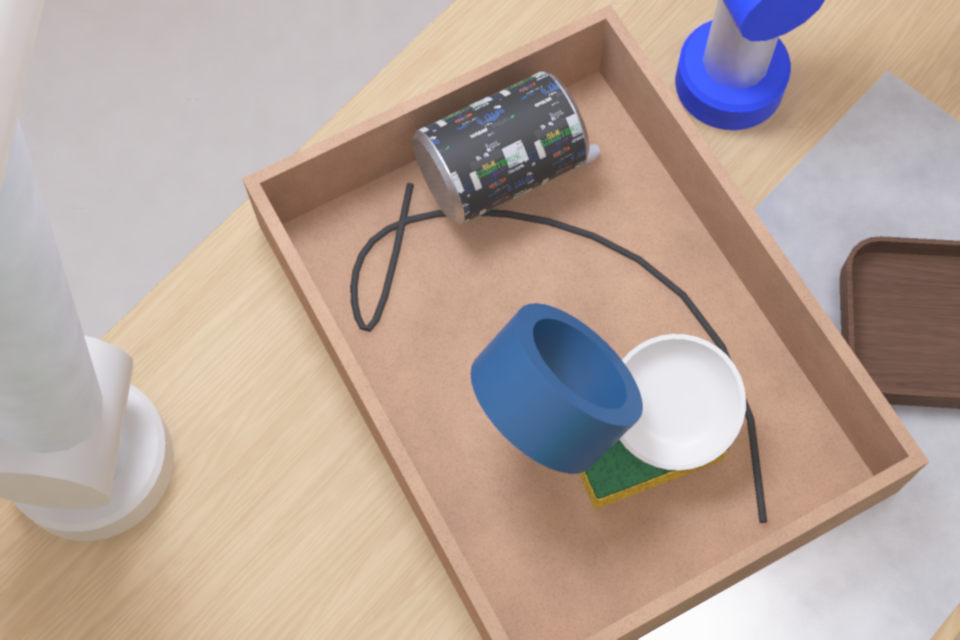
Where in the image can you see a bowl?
(684, 402)

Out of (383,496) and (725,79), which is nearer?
(383,496)

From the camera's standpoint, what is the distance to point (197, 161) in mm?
1836

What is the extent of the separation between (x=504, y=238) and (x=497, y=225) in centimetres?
1.2

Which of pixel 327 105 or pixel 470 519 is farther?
pixel 327 105

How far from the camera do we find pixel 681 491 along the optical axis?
947mm

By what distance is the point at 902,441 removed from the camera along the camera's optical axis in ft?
2.901

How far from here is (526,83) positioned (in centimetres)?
98.2

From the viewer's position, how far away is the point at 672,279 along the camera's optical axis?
100.8 centimetres

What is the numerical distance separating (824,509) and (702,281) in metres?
0.210

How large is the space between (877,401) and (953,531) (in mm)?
120

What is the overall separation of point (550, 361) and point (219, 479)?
0.248m

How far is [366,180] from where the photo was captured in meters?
1.035

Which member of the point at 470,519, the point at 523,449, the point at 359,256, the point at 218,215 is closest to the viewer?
the point at 523,449

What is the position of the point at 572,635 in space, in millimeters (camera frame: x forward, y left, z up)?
(911, -61, -210)

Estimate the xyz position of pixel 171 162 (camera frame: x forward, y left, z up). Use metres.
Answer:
(1.836, 0.413, 0.211)

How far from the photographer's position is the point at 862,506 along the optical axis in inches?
35.74

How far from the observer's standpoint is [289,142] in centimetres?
184.6
